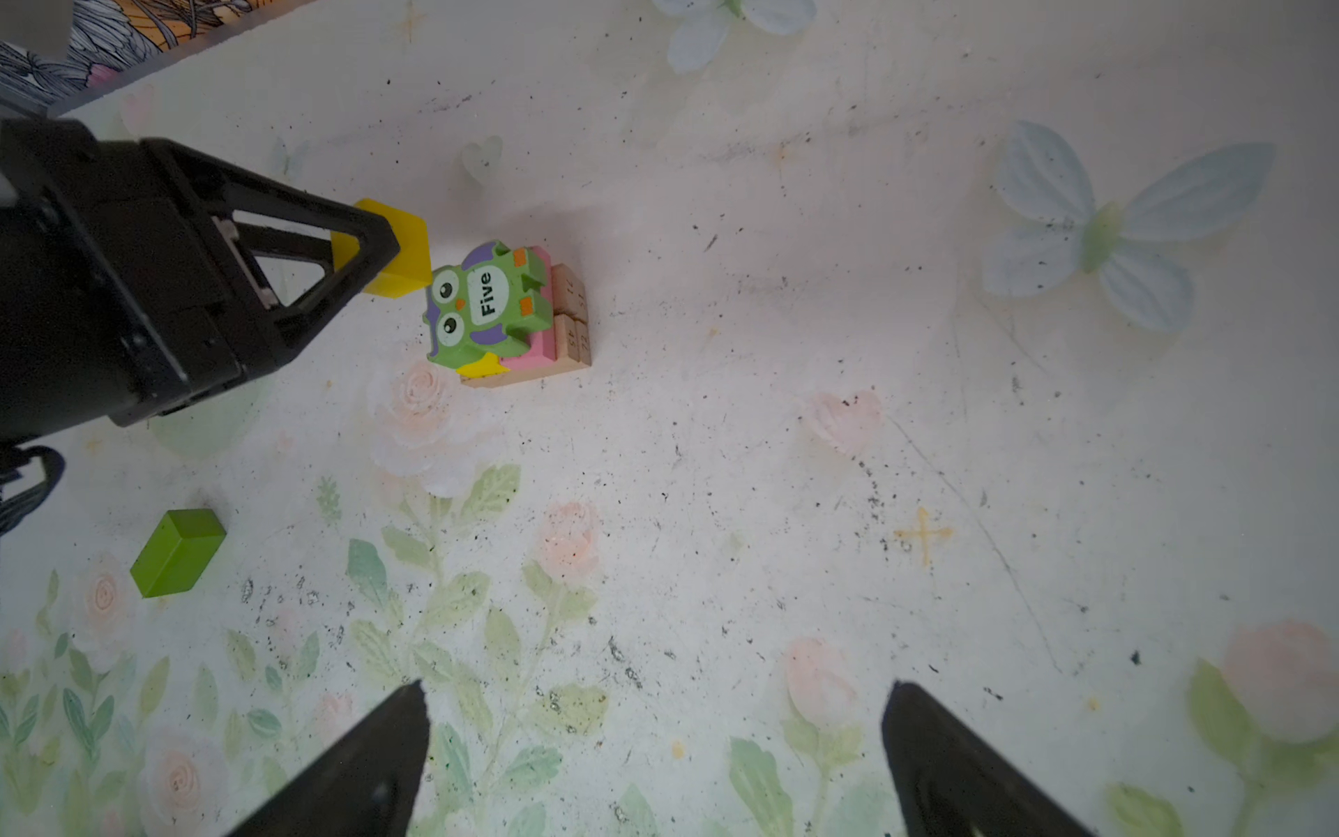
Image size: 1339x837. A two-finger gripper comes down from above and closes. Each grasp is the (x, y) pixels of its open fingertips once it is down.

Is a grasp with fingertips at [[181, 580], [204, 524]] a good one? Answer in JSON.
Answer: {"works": false, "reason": "too_narrow"}

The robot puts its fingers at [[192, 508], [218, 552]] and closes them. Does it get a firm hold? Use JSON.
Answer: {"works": true}

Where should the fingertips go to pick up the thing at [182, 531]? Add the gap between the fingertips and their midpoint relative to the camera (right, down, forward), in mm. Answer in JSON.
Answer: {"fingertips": [[177, 607], [214, 501]], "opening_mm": 89, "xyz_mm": [-376, 85, 381]}

